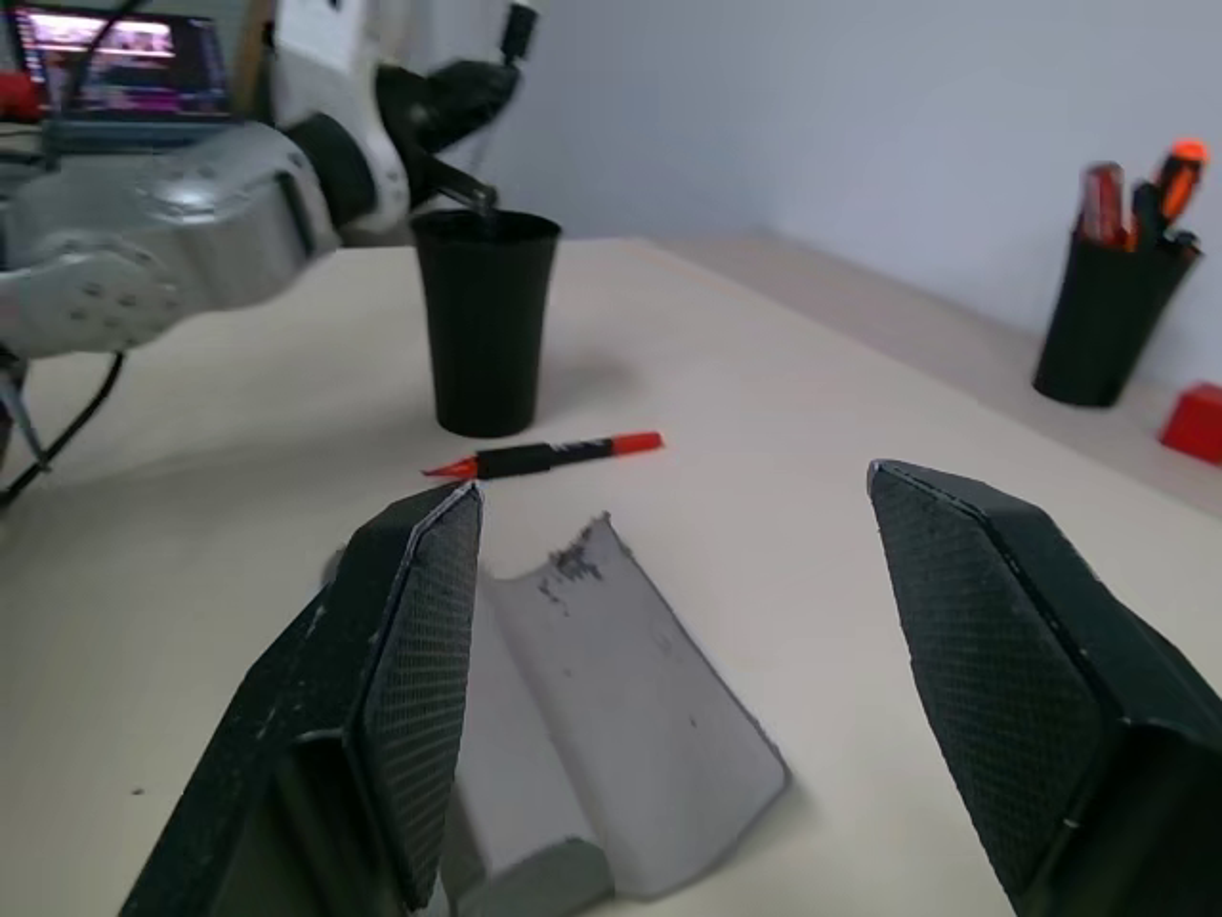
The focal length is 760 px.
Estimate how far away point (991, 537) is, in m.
0.073
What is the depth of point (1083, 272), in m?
0.521
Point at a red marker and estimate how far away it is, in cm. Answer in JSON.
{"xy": [550, 457], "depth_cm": 41.3}
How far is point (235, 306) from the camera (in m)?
0.310
